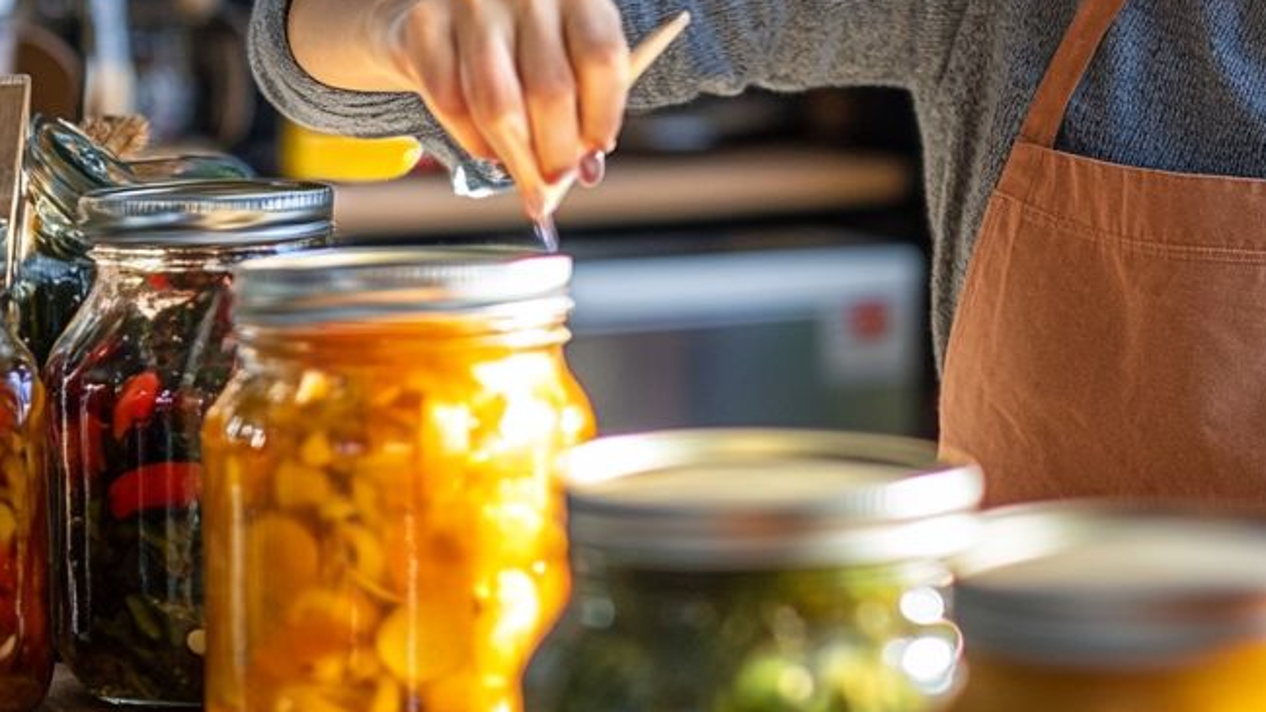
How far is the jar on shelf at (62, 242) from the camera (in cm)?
138.7
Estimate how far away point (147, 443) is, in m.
1.24
